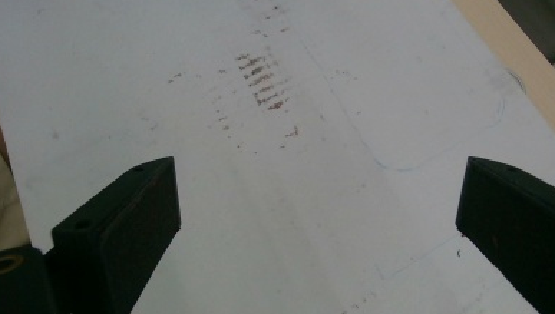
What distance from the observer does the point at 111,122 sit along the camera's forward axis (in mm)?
301

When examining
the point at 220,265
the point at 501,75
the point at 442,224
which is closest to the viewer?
the point at 220,265

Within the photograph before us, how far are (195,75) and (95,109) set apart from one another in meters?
0.101

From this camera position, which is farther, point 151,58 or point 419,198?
point 151,58

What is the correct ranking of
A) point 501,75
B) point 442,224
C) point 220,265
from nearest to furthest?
point 220,265 < point 442,224 < point 501,75

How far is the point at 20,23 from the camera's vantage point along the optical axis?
1.079 ft

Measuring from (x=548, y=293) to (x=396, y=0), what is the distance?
0.386 meters

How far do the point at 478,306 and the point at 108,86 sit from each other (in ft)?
1.316

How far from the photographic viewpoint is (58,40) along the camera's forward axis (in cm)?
32.5

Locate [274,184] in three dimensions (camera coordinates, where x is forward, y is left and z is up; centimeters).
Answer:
(29.2, 0.2, -2.5)

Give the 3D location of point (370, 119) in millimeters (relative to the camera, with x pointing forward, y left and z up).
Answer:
(319, -96, 39)

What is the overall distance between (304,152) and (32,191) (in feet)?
0.801

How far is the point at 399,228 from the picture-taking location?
0.286 metres

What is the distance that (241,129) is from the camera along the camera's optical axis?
30.6 cm

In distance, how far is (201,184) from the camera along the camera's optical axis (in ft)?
0.944

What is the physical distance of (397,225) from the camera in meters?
0.286

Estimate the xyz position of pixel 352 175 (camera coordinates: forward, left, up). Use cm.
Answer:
(29.9, -7.2, -1.8)

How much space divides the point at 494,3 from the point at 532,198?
45.5cm

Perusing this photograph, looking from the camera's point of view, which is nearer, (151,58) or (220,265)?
(220,265)

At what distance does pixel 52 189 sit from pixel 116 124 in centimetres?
7.8

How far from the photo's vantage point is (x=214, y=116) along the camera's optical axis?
0.309 meters

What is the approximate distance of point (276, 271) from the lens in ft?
0.881

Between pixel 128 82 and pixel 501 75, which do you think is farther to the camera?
pixel 501 75
